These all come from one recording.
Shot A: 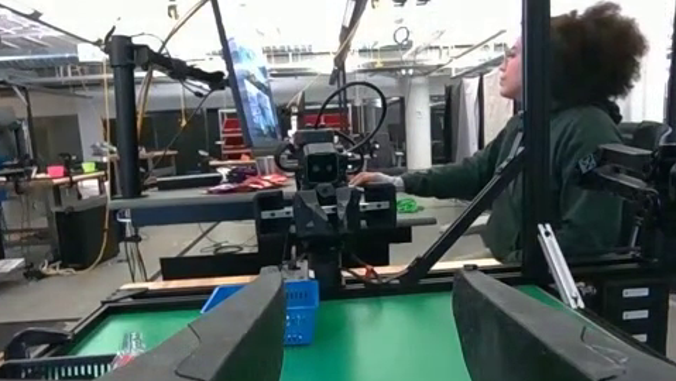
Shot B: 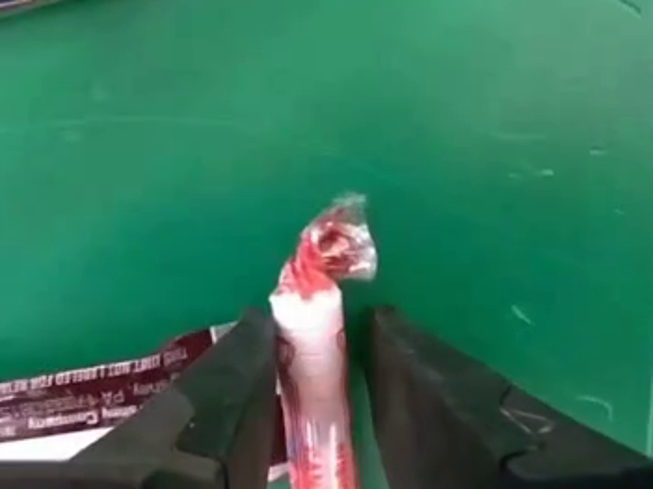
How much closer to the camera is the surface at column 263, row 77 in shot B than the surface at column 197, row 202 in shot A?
978 millimeters.
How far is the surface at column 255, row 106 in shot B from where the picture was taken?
Around 106 millimeters.
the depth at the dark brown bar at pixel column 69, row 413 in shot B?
Around 109 millimeters.
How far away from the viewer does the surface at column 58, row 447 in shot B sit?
Around 109 millimeters.
